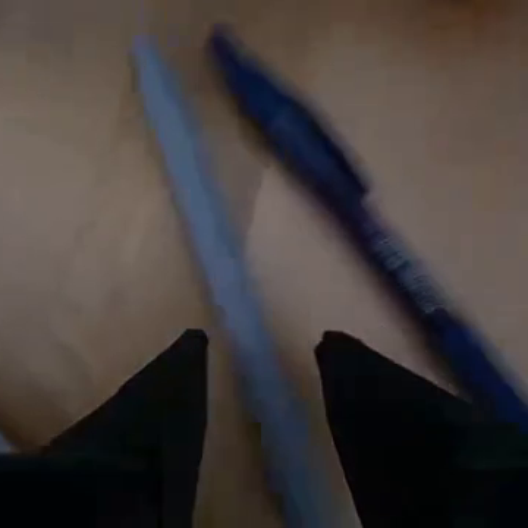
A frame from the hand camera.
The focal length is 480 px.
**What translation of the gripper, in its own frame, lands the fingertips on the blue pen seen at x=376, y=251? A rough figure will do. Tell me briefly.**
About 0.03 m right, 0.02 m up and 0.02 m forward.

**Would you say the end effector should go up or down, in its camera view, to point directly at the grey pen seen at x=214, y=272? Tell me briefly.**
Head up to aim at the grey pen seen at x=214, y=272.

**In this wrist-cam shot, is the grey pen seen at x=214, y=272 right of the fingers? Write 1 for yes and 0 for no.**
0

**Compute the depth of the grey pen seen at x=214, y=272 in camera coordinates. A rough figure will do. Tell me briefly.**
The camera is 0.12 m from the grey pen seen at x=214, y=272.

